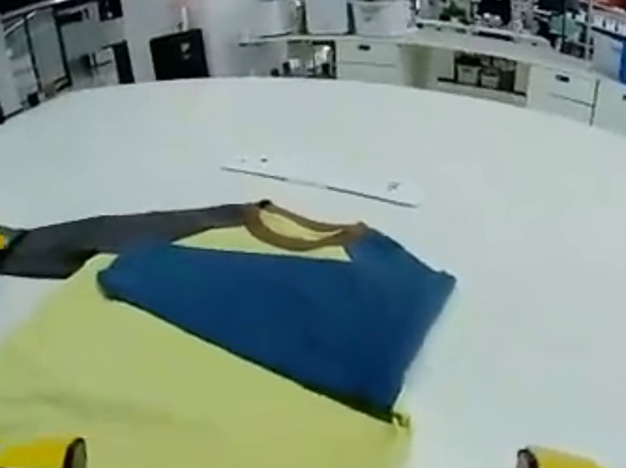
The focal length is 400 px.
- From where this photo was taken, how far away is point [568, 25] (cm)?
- 394.1 centimeters
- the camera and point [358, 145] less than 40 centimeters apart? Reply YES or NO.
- NO
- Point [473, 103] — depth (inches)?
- 32.1 inches
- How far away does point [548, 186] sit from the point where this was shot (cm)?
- 48.3 centimeters
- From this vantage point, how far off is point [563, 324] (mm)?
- 284 millimeters
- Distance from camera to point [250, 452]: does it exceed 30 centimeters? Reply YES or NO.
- NO
